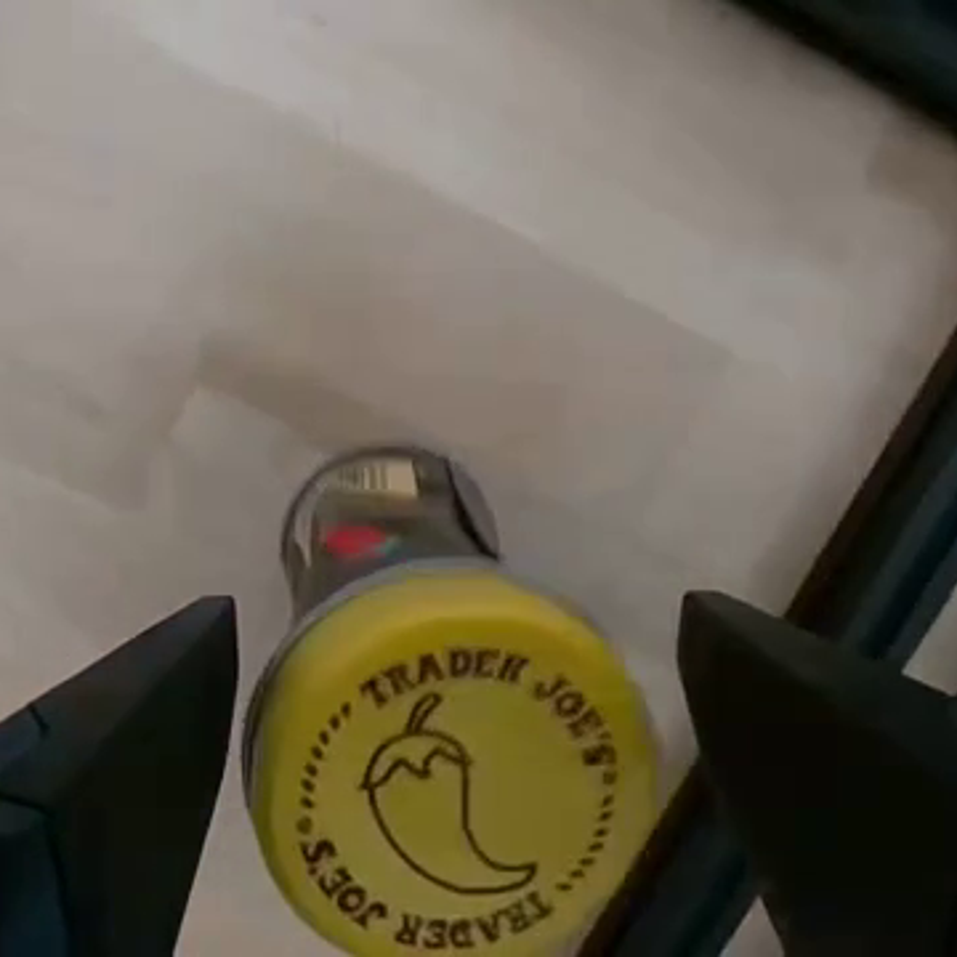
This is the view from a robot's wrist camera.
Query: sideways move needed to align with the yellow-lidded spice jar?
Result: Seen from the wrist camera, the yellow-lidded spice jar is offset from the fingertips by 0.2 centimetres left.
